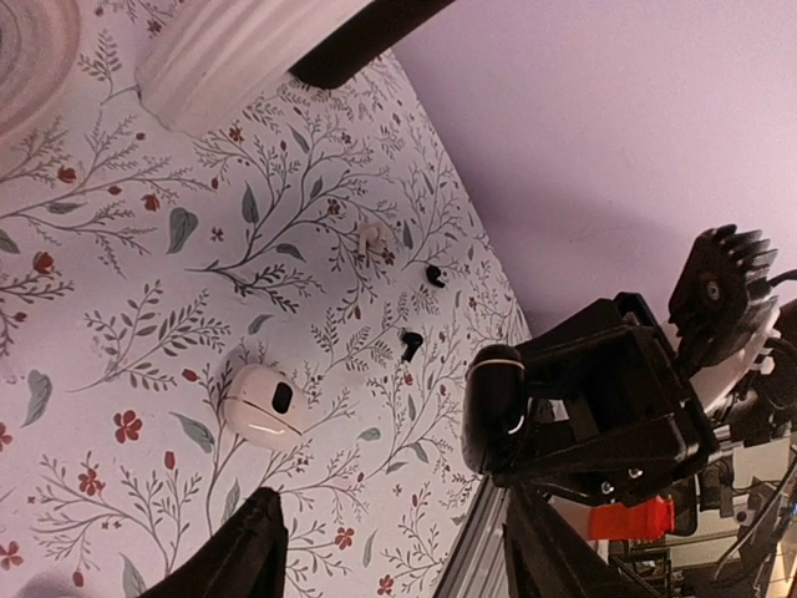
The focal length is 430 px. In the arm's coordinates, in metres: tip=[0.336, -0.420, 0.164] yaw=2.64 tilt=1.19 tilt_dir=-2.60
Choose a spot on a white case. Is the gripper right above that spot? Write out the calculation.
White case: at (262, 405)
Spot straight below the gripper: (155, 482)
Offset right in the picture ≈ 0.047 m
Offset up in the picture ≈ 0.051 m
Picture right, in the arm's axes = (cos(yaw), sin(yaw)) = (cos(2.64), sin(2.64)) = (-0.877, 0.481)
Picture up, in the arm's axes = (-sin(yaw), cos(yaw)) = (-0.481, -0.877)
Move = offset right · picture right + offset up · picture up = 0.047 · (-0.877, 0.481) + 0.051 · (-0.481, -0.877) = (-0.066, -0.022) m
Goal = tip + move = (0.336, -0.420) + (-0.066, -0.022) = (0.270, -0.442) m
Distance to move = √((-0.066)² + (-0.022)²) = 0.070 m
Lined up (within 0.02 m)? 0.070 ≥ 0.02, so no
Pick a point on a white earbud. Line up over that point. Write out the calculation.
White earbud: at (370, 237)
Spot straight below the gripper: (155, 482)
Offset right in the picture ≈ 0.147 m
Offset up in the picture ≈ 0.225 m
Picture right, in the arm's axes = (cos(yaw), sin(yaw)) = (cos(2.64), sin(2.64)) = (-0.877, 0.481)
Picture up, in the arm's axes = (-sin(yaw), cos(yaw)) = (-0.481, -0.877)
Move = offset right · picture right + offset up · picture up = 0.147 · (-0.877, 0.481) + 0.225 · (-0.481, -0.877) = (-0.237, -0.127) m
Goal = tip + move = (0.336, -0.420) + (-0.237, -0.127) = (0.099, -0.547) m
Distance to move = √((-0.237)² + (-0.127)²) = 0.269 m
Already lined up (within 0.02 m)? 0.269 ≥ 0.02, so no
